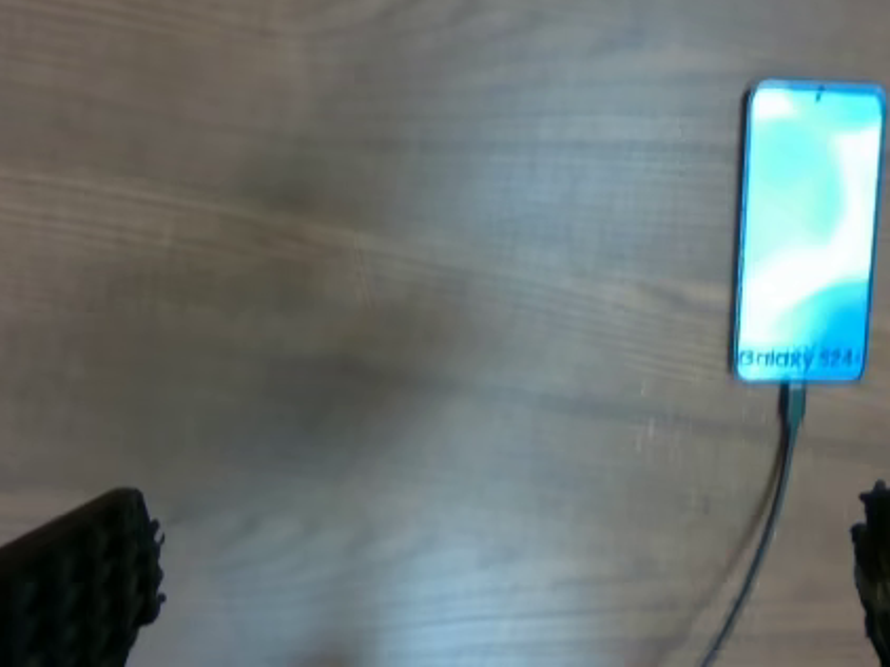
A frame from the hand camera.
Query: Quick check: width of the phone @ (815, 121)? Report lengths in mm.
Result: 74
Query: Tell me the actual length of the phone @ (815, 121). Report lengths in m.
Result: 0.16
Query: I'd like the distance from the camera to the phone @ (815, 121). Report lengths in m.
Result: 0.36
